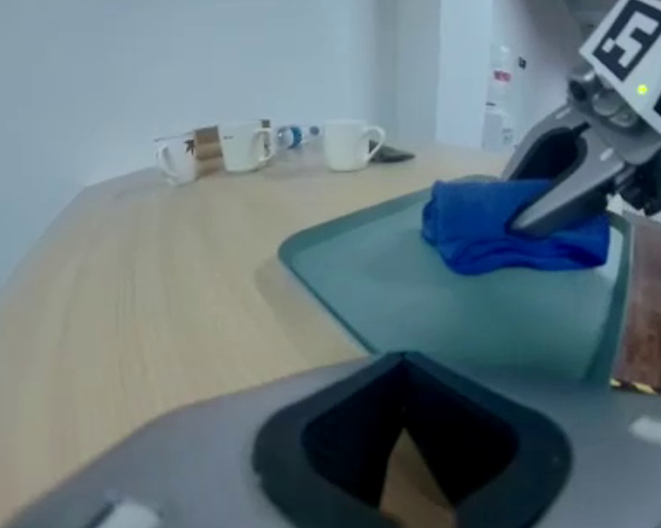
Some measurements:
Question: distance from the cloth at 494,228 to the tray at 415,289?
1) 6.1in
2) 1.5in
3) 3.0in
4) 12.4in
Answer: 3)

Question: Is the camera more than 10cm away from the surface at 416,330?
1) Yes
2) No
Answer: 1)

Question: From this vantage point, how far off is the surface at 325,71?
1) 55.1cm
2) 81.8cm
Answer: 2)

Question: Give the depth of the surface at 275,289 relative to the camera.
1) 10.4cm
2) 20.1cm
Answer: 2)

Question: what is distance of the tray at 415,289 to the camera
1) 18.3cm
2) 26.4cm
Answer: 1)

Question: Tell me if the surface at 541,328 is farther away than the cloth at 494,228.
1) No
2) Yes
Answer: 1)

